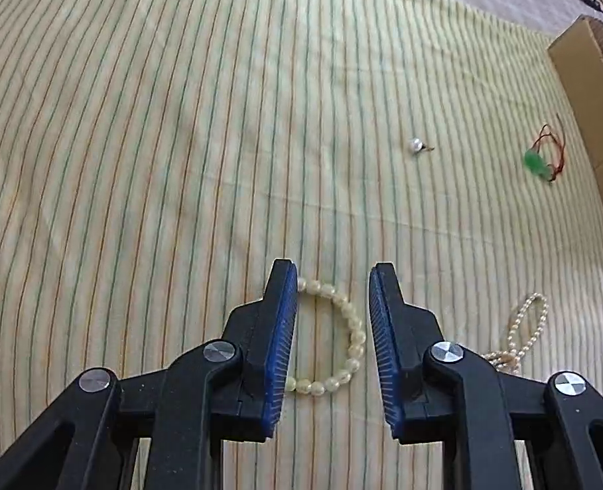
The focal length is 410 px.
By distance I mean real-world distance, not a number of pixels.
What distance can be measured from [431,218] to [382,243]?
0.038 meters

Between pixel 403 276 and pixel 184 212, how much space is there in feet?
0.394

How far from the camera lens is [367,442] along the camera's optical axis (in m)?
0.191

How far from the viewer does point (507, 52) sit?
309mm

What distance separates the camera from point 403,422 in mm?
69

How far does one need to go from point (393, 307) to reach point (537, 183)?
24.4cm

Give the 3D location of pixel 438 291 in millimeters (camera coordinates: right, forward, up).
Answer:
(77, 224, -28)

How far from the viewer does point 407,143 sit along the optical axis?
0.811ft

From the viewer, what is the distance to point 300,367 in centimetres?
19.3

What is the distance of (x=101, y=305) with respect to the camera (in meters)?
0.172

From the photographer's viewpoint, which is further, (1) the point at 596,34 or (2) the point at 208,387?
(1) the point at 596,34

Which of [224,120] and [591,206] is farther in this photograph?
[591,206]

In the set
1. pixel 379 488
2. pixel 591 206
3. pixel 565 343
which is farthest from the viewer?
pixel 591 206

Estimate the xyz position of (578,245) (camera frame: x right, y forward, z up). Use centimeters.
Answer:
(21.5, 26.8, -0.9)

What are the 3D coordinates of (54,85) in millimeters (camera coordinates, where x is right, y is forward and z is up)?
(-141, 186, 81)

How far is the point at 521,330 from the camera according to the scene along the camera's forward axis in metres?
0.233

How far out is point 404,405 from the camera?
72 millimetres

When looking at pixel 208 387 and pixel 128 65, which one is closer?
pixel 208 387

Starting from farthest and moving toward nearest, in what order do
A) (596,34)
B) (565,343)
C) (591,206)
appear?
(596,34) > (591,206) > (565,343)

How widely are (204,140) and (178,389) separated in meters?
0.161

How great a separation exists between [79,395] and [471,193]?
0.805 ft

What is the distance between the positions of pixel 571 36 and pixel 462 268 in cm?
28.0

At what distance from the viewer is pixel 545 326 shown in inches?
9.45
